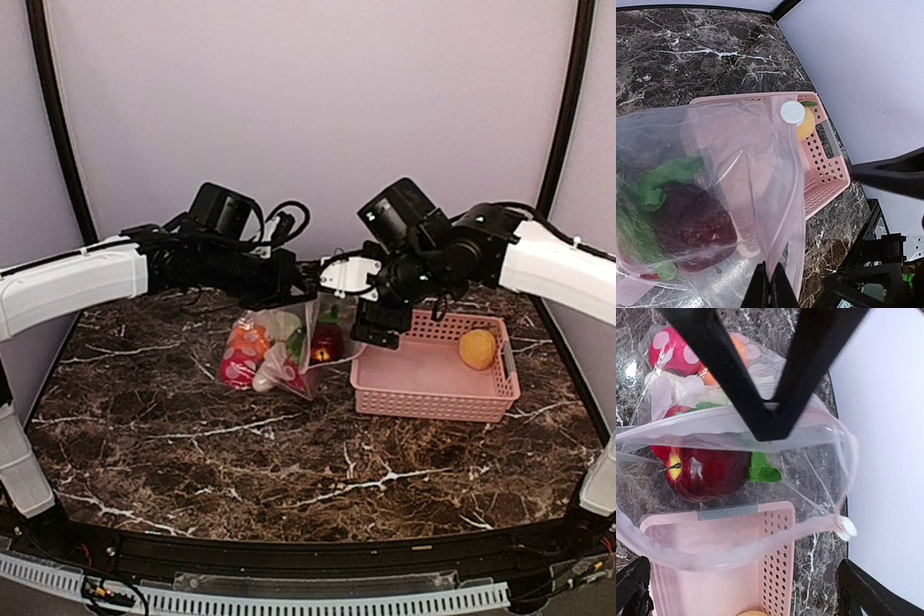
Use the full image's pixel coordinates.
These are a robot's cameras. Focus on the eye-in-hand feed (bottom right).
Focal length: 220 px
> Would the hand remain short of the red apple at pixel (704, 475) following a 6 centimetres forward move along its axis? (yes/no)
yes
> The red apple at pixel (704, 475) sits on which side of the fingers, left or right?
Left, judging by the image.
